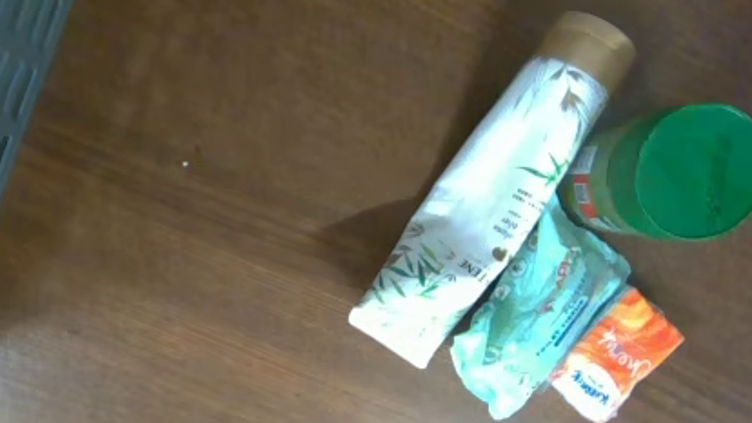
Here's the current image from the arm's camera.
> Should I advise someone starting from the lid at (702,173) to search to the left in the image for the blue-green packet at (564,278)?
yes
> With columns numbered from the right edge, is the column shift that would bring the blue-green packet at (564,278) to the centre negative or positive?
positive
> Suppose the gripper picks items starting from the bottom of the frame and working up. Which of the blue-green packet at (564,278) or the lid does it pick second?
the lid
